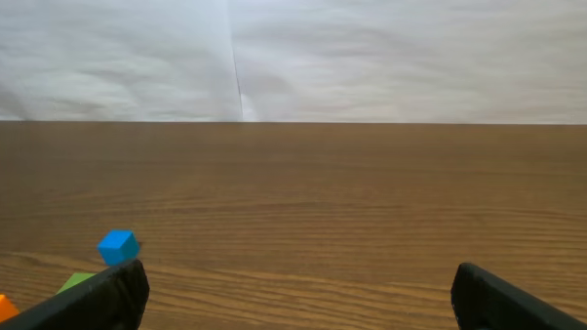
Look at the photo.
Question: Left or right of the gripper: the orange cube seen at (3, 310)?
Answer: The orange cube seen at (3, 310)? left.

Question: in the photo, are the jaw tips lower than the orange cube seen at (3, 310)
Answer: No.

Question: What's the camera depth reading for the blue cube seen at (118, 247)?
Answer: It's 329 millimetres away.

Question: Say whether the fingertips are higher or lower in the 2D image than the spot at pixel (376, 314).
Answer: The fingertips are higher in the 2D image.

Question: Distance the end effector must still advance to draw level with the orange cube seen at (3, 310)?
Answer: About 72 millimetres.

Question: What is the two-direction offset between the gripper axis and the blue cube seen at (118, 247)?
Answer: Move 190 millimetres left and 145 millimetres down.

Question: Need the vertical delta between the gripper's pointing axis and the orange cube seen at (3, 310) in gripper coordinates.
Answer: Go 109 millimetres down.

